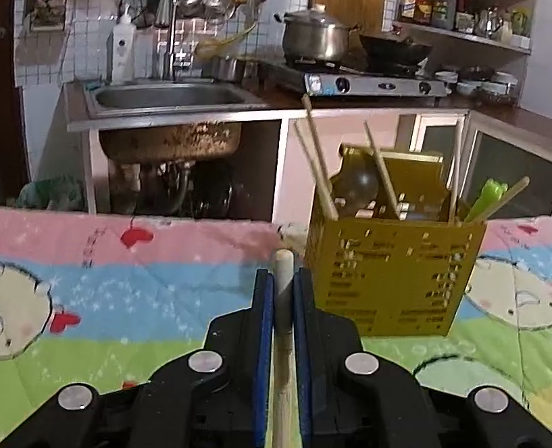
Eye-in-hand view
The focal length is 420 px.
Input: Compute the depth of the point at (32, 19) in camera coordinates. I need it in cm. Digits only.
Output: 105.9
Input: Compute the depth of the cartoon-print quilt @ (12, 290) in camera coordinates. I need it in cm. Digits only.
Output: 37.5
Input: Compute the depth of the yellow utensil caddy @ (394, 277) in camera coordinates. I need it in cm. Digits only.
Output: 36.4
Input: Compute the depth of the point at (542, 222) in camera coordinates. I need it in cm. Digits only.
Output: 61.4
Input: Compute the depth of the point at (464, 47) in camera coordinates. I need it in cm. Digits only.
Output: 209.9
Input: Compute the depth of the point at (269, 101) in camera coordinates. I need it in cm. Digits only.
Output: 126.8
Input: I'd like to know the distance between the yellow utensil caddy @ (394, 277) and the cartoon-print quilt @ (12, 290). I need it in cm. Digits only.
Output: 38.4
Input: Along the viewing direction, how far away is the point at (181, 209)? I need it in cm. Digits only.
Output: 153.1
